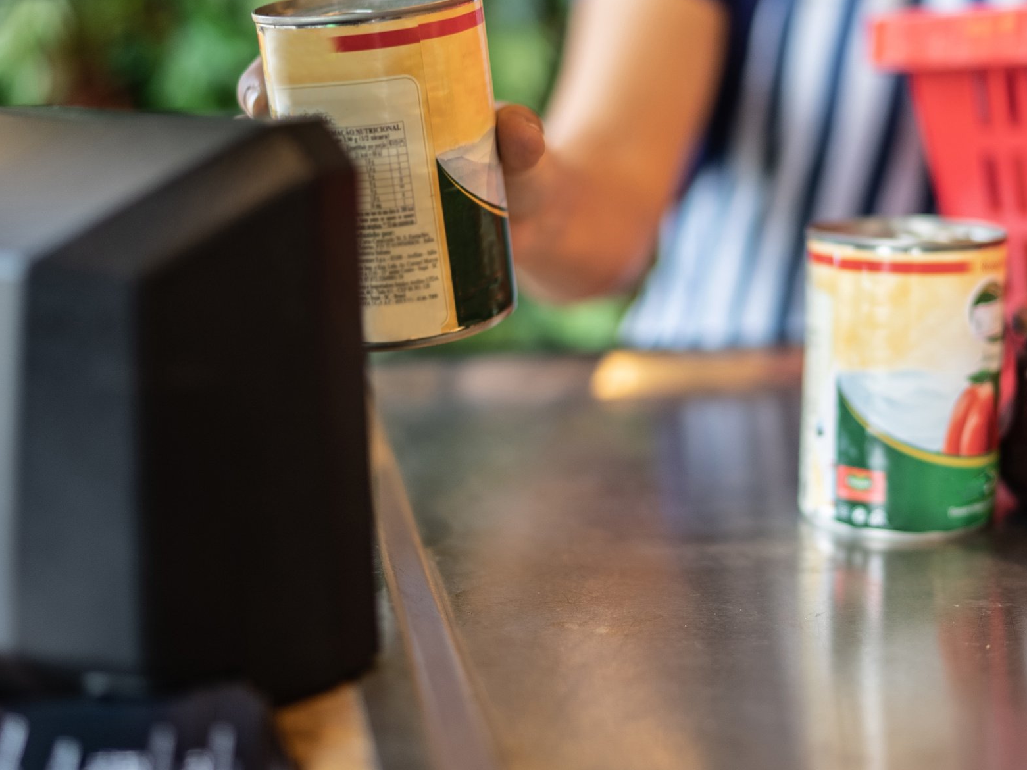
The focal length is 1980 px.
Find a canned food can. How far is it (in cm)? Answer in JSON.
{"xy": [404, 145], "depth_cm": 63.7}
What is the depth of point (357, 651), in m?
0.608
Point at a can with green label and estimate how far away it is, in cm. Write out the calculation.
Location: (902, 374)
Edges: (895, 538), (914, 216)
Apparent size = sqrt((914 - 895)^2 + (538 - 216)^2) = 323 px
Physical size: about 11.6 cm
Depth = focal length * physical size / apparent size = 1980 * 11.6 / 323 = 71.1 cm
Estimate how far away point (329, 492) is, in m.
0.585
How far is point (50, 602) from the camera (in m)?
0.557
